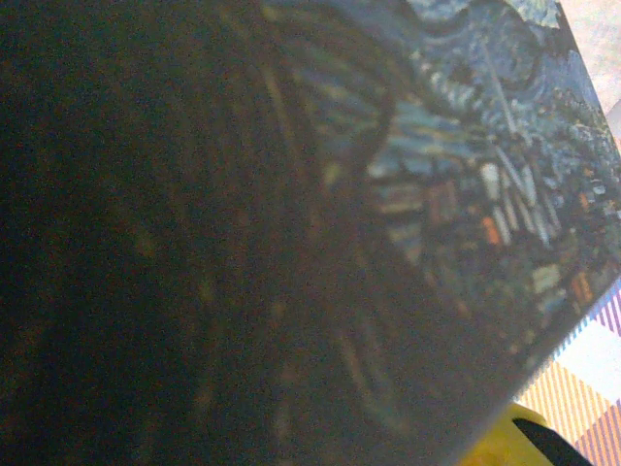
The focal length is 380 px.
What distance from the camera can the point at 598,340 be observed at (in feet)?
1.930

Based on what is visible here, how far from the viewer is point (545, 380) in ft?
2.025

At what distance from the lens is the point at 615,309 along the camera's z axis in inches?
23.00

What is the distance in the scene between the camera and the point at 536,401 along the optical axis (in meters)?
0.620
